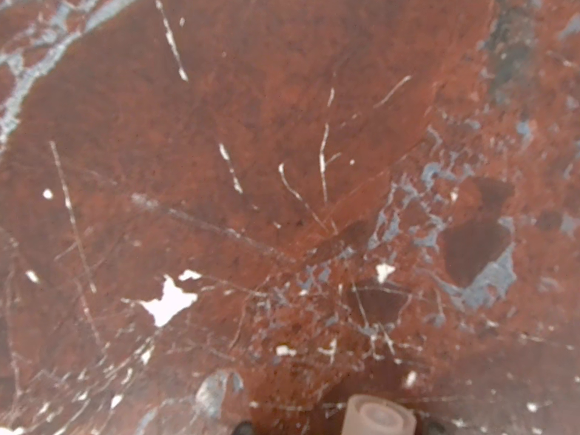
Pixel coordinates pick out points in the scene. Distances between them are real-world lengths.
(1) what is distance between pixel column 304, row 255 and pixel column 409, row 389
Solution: 0.039 metres
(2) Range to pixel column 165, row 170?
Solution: 0.102 metres
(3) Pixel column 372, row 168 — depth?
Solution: 0.097 metres
